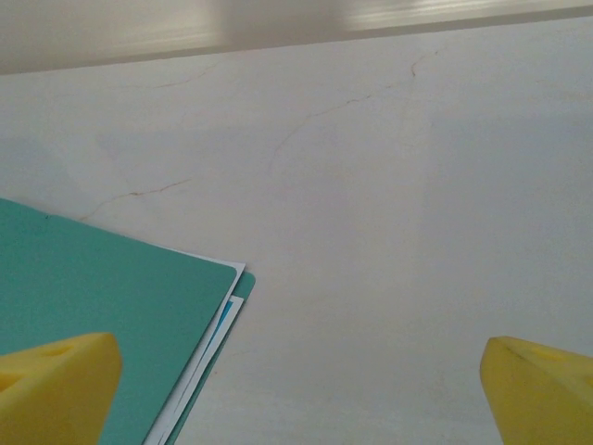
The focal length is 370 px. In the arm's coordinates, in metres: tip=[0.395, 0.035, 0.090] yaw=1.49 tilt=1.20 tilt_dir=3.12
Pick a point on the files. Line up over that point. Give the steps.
Files: at (216, 334)
Where the gripper would land: (330, 425)
Gap right in the image ≈ -0.057 m
Gap up in the image ≈ 0.045 m
Image right, in the arm's axes = (cos(yaw), sin(yaw)) = (cos(1.49), sin(1.49)) = (0.081, 0.997)
Image up, in the arm's axes = (-sin(yaw), cos(yaw)) = (-0.997, 0.081)
Move = gap right × image right + gap up × image up = -0.057 × (0.081, 0.997) + 0.045 × (-0.997, 0.081) = (-0.049, -0.053) m
Target = tip + move = (0.395, 0.035) + (-0.049, -0.053) = (0.346, -0.018) m
Distance to move = √((-0.049)² + (-0.053)²) = 0.072 m
Lined up before the move (within 0.02 m)? 0.072 ≥ 0.02, so no
